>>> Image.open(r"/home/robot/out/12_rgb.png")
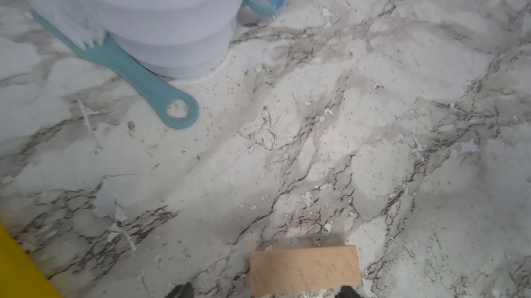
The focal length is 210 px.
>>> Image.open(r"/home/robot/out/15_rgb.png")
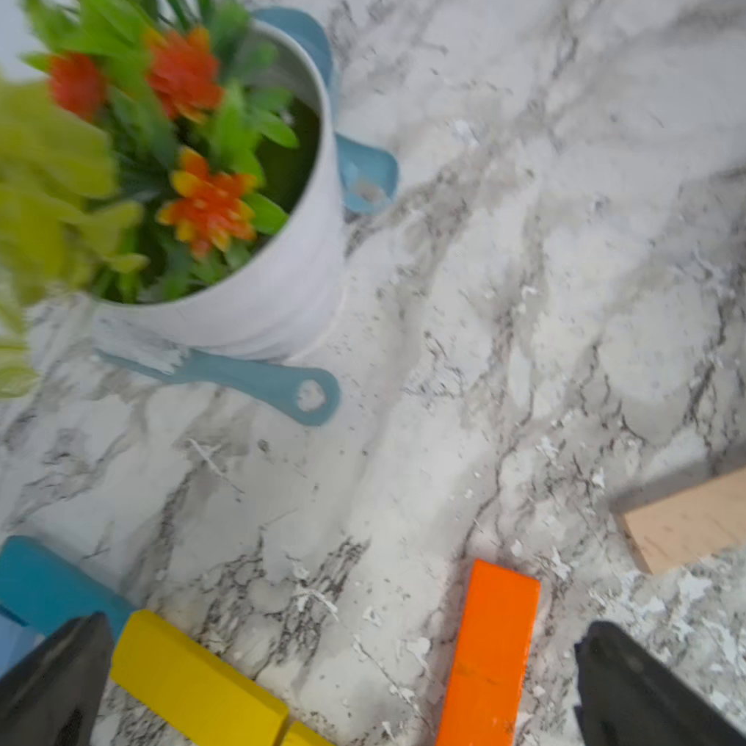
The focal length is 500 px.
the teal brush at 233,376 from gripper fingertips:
20 cm
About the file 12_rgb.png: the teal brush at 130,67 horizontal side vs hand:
left
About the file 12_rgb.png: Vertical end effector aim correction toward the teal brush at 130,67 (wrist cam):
up
